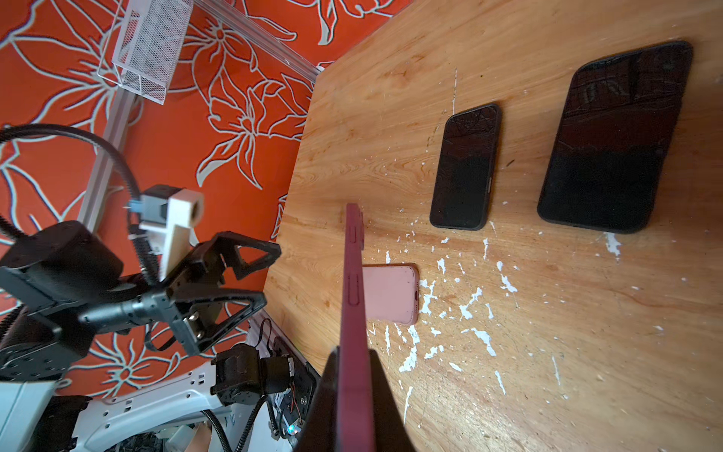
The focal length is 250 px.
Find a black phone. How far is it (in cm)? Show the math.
Position in the image: (465, 168)
Edges: (456, 228), (474, 108)
Apparent size = sqrt((474 - 456)^2 + (228 - 108)^2) = 121 px
Real size ≈ 15.0 cm
Depth = focal length * real size / apparent size = 250 * 15.0 / 121 = 31.0 cm
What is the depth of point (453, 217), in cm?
32.2
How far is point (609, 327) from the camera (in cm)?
20.2
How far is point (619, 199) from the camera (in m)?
0.208
